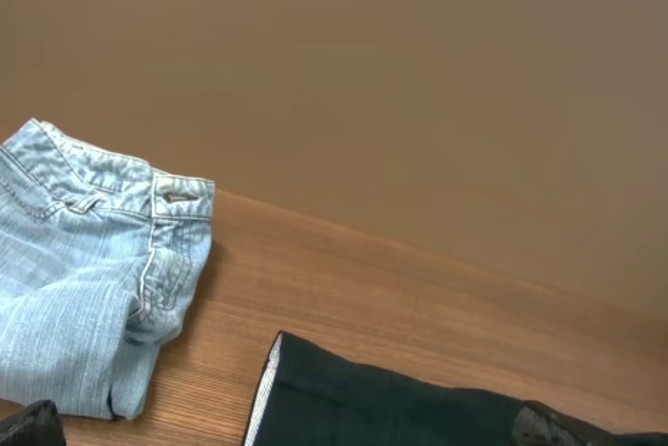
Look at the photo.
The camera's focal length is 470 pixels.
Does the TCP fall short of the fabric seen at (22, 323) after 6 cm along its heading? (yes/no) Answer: yes
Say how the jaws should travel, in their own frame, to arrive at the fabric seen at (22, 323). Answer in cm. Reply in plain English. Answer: The gripper should go 14.7 cm left, 7.0 cm down and 14.0 cm forward.
